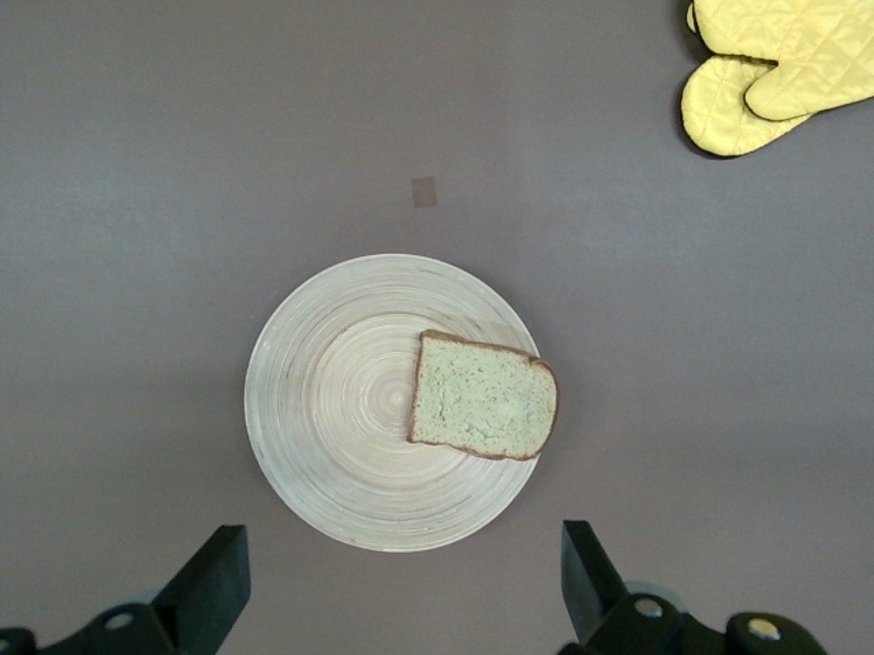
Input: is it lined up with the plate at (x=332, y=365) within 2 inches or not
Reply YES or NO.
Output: NO
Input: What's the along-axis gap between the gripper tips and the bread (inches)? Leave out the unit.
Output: 14
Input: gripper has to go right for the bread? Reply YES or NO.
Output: YES
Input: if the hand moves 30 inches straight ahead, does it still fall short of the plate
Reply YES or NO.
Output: NO
